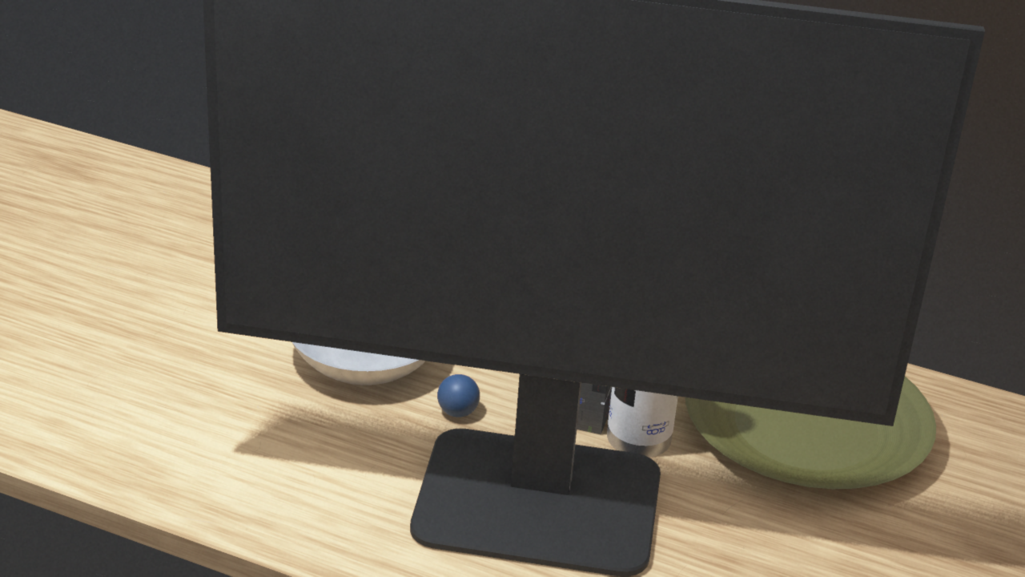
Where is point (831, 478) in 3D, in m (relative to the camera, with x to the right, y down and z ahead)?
(0.307, 0.182, 1.626)

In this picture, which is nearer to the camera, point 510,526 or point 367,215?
point 367,215

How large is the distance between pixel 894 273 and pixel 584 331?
268mm

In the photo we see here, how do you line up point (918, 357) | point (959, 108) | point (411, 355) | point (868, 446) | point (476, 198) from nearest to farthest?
point (959, 108) < point (476, 198) < point (411, 355) < point (868, 446) < point (918, 357)

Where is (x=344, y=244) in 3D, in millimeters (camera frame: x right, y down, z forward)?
(-145, -38, 1457)

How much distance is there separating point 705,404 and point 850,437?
14.8cm

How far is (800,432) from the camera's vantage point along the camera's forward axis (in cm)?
169.4

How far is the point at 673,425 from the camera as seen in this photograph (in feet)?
5.432

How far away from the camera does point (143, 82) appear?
367.9 centimetres

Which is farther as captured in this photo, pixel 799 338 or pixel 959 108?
pixel 799 338

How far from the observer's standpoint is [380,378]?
1.681m

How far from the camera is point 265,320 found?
1.514m

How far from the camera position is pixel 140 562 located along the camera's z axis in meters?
2.426

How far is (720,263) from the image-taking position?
1.410 metres

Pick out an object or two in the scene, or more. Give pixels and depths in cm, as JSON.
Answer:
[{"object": "monitor", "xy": [584, 219], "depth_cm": 140.7}]

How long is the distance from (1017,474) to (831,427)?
0.607ft

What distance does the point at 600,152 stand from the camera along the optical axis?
4.498 feet

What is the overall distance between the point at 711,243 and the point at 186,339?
0.634 meters
